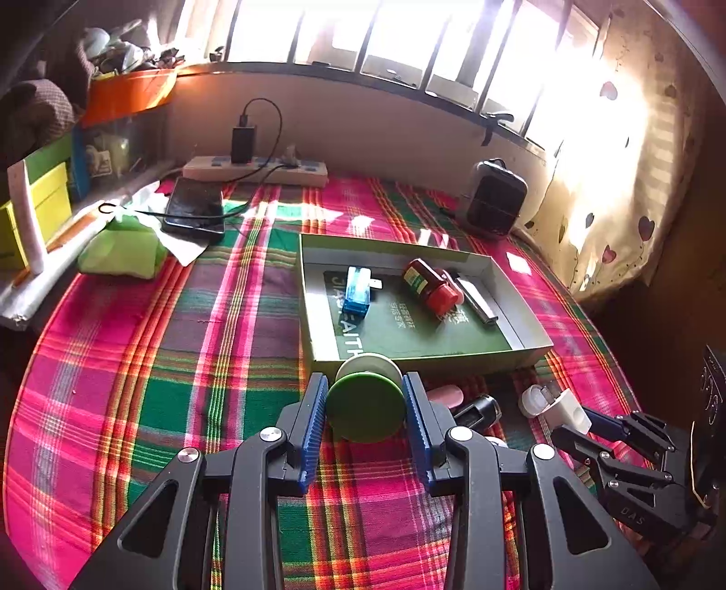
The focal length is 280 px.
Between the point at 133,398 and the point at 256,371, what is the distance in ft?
0.320

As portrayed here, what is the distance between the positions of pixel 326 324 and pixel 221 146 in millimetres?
504

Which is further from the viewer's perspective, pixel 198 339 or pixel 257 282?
pixel 257 282

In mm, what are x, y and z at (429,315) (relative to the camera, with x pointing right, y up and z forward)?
(68, -7, 274)

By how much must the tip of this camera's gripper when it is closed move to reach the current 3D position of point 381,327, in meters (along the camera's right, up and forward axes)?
(0.018, 0.018, 0.115)

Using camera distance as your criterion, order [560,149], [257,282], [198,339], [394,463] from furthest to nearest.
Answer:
1. [560,149]
2. [257,282]
3. [198,339]
4. [394,463]

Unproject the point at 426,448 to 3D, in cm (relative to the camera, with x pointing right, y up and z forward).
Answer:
(1.9, -4.0, 7.2)

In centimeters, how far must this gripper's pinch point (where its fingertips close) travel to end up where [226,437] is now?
9.7

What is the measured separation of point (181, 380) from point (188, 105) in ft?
1.903

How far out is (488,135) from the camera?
501 mm

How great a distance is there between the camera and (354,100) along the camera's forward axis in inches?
17.78

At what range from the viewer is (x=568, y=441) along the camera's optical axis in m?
0.144

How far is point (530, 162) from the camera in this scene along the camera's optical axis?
1.814ft

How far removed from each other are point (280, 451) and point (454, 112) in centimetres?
66.0

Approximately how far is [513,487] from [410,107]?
2.054ft

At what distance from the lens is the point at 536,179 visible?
57.6 cm

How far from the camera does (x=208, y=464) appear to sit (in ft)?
0.212

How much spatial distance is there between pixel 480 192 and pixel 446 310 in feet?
0.921

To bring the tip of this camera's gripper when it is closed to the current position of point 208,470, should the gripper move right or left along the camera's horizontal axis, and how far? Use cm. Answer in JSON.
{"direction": "left", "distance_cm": 4.4}

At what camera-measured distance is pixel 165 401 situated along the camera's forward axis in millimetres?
147

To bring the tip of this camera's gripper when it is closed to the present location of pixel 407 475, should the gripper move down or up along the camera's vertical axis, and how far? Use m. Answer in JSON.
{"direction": "down", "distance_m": 0.074}

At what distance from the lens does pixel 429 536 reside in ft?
0.420

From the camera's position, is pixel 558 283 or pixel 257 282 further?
pixel 558 283

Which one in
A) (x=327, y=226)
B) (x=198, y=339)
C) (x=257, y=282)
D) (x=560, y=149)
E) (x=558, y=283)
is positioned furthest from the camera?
(x=560, y=149)

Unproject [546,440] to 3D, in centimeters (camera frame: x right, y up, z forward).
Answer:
(17.0, -12.1, 19.6)

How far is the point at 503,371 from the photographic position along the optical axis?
9.60 inches
